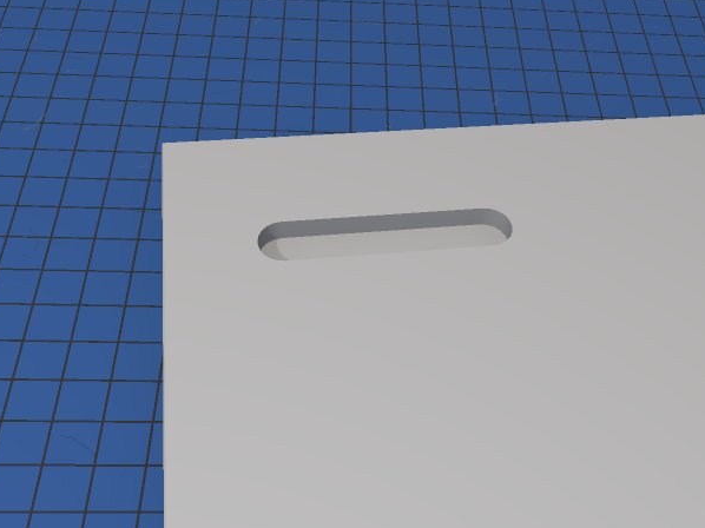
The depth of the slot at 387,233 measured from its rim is 0.007 m.
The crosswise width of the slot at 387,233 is 0.016 m.
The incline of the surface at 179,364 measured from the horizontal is 0 deg.
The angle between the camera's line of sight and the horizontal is 49 deg.
